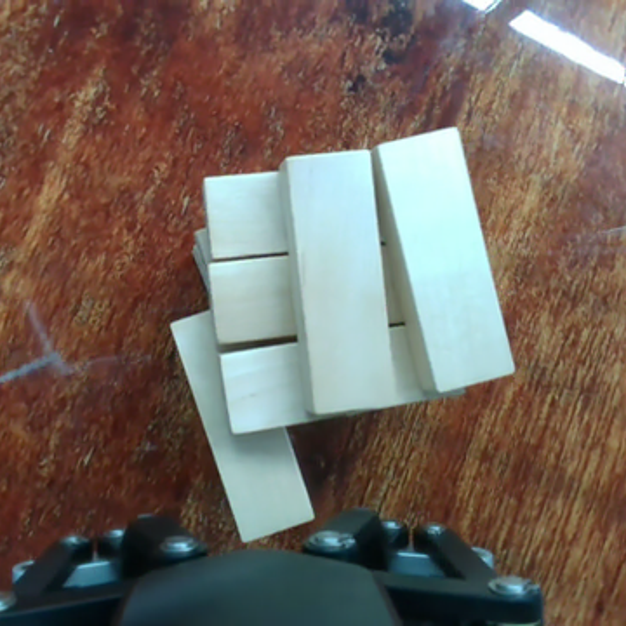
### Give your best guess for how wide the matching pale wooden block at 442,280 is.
2.8 cm

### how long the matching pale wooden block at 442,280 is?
7.4 cm

